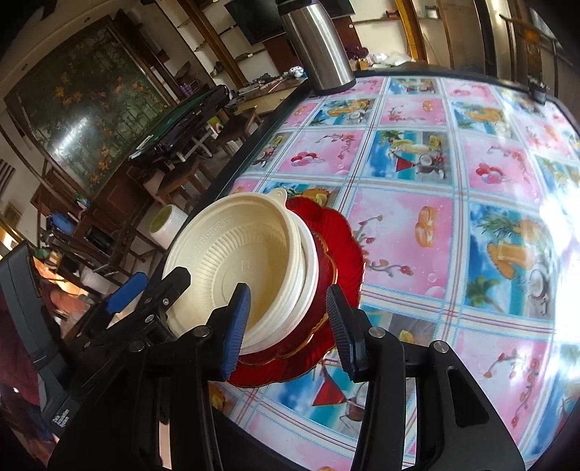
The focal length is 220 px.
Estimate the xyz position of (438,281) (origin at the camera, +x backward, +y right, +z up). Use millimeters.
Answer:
(-174, 143, -42)

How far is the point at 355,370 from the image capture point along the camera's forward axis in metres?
0.07

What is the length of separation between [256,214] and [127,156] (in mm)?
3000

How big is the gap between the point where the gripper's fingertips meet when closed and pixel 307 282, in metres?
0.04

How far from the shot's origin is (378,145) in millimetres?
308

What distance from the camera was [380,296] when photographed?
19.4 cm

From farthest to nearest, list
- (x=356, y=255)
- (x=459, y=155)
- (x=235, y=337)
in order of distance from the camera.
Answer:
(x=459, y=155) > (x=356, y=255) > (x=235, y=337)

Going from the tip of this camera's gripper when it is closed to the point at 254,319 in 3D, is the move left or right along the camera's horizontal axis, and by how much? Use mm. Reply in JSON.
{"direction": "left", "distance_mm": 29}

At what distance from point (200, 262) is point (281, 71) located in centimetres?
281.3

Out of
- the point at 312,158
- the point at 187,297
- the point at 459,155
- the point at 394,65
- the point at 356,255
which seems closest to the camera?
the point at 356,255

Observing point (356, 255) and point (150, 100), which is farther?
point (150, 100)

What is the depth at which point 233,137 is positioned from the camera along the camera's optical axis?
1.40 metres

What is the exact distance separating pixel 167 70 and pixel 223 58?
97.5 cm

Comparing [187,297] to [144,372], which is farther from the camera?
[187,297]

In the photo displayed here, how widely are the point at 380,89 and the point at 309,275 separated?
0.50 meters

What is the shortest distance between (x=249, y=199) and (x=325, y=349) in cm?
14.3

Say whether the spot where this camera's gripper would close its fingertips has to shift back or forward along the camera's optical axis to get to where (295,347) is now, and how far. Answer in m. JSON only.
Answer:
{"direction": "forward", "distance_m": 0.042}

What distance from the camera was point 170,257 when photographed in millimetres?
206

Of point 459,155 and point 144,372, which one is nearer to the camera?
point 144,372

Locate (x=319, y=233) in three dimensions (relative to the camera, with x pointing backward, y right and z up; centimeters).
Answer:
(-22.8, 3.3, 0.3)

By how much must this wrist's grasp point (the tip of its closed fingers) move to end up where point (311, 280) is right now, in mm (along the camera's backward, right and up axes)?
(-34, 17, 4)

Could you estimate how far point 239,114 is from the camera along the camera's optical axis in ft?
5.24

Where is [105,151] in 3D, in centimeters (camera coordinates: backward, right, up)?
(-193.2, -225.5, 105.1)

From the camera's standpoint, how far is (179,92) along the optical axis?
2.55 metres

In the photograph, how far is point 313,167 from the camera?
33.9cm

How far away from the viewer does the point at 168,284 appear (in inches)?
5.69

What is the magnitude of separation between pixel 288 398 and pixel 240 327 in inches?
5.34
